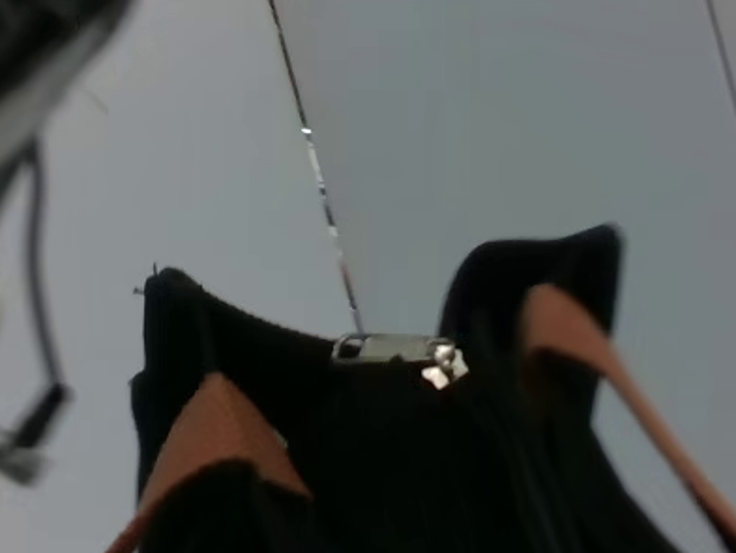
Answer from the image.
Between the spot at pixel column 622, row 194 and the spot at pixel column 227, row 135, the one that lies farther from the camera is the spot at pixel column 227, row 135.
A string stretched from the spot at pixel column 227, row 135 to the spot at pixel column 489, row 66 would measure 0.21 m.
Taking the spot at pixel column 718, row 104 as the reference, the spot at pixel column 261, row 12 is farther away by 0.25 m.
